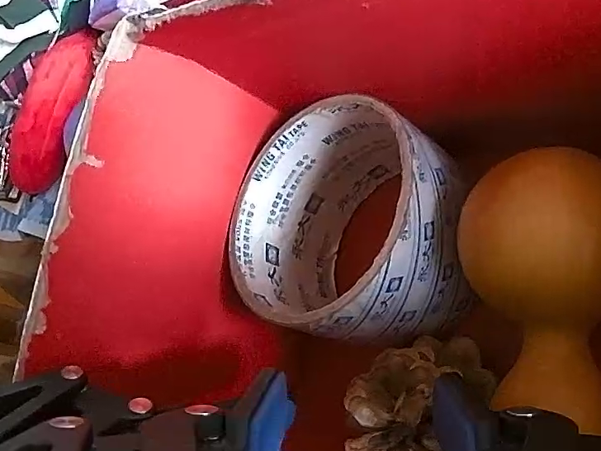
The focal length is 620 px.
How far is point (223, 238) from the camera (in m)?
0.229
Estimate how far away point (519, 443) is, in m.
0.095
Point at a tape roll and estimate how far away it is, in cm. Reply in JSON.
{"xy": [347, 144], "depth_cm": 24.1}
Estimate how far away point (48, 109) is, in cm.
49.4
